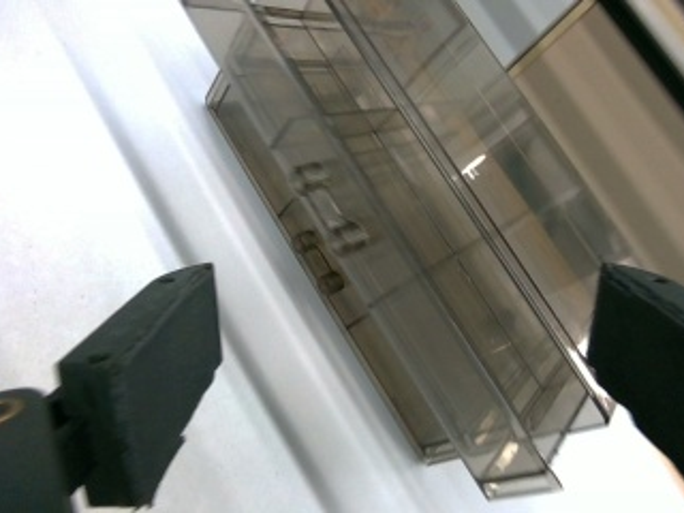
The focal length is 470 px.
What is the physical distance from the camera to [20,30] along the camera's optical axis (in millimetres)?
229

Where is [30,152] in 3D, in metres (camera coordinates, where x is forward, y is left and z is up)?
(0.204, 0.133, 0.044)

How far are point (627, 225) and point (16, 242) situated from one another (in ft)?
4.709

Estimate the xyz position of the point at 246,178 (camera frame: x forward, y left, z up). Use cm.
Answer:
(26.3, 5.3, 4.4)

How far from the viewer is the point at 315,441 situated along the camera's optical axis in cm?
21.1

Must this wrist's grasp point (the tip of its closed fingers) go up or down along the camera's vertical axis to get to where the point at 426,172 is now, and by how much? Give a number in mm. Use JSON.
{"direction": "up", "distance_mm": 41}

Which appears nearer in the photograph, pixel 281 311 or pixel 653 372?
pixel 653 372

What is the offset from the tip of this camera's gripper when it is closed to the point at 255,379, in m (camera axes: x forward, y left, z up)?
(0.098, 0.053, -0.049)

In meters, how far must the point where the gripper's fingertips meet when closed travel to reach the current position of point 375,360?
0.133

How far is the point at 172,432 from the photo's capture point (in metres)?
0.079

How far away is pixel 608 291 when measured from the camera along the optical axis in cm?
8.7

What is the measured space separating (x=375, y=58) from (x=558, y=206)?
6.15 inches

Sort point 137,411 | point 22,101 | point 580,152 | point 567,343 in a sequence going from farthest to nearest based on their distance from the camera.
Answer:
point 580,152 > point 22,101 > point 567,343 > point 137,411

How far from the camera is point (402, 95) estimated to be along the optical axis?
0.186m

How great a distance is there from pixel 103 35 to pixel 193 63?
0.048 meters

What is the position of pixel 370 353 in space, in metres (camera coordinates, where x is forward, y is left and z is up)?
(0.238, -0.015, -0.050)

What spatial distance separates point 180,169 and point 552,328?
19.0cm

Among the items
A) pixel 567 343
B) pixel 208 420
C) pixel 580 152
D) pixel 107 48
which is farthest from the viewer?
pixel 580 152

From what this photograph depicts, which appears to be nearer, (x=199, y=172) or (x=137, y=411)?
(x=137, y=411)

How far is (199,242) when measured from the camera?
0.747ft

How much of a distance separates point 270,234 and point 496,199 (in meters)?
0.147

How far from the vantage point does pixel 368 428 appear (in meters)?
0.230

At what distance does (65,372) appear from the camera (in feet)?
0.212

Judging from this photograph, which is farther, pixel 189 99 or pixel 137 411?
pixel 189 99

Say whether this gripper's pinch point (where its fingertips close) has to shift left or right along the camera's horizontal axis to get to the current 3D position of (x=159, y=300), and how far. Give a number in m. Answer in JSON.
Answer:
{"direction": "left", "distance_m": 0.046}

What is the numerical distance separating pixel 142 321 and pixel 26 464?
26mm

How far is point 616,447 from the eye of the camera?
338 mm
